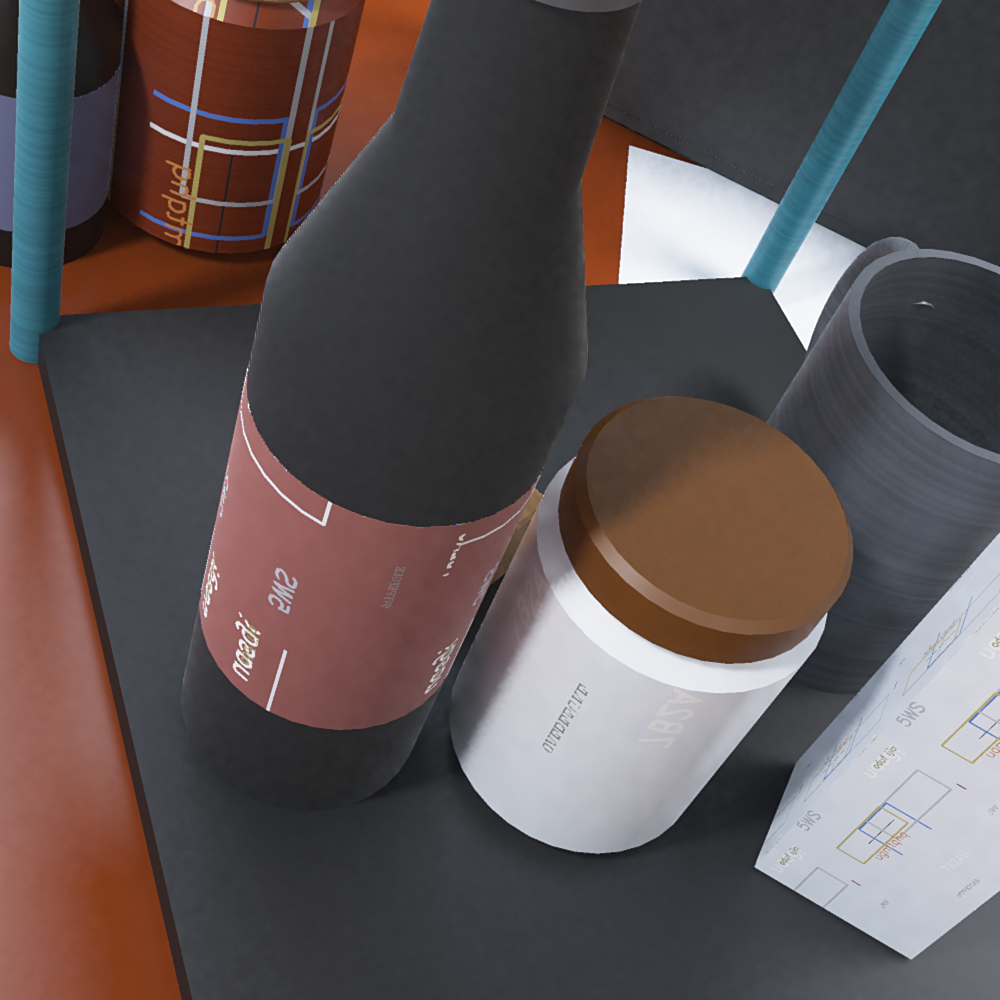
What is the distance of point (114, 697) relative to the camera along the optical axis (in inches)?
14.60

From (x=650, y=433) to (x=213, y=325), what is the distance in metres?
0.176

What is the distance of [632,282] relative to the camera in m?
0.526

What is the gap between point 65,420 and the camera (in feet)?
1.330

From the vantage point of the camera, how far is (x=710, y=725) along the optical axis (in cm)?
31.5

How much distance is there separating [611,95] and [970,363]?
0.218 meters

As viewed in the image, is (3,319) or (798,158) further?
(798,158)

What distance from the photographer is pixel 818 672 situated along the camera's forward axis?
41.2cm

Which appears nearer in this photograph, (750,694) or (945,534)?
(750,694)

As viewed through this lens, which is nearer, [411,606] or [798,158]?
[411,606]

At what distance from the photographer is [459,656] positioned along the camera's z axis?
0.393 meters

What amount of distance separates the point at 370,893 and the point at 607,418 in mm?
125

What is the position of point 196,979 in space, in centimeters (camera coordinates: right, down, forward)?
(-6.6, 10.4, 32.3)

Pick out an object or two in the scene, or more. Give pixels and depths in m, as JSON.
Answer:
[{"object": "jar", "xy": [647, 621], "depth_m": 0.294}]

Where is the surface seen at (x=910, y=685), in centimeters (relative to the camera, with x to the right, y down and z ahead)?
(8.9, 4.0, 32.3)

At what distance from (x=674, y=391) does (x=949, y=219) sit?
0.147m

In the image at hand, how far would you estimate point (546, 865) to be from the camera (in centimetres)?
36.2

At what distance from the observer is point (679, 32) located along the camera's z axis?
536 millimetres
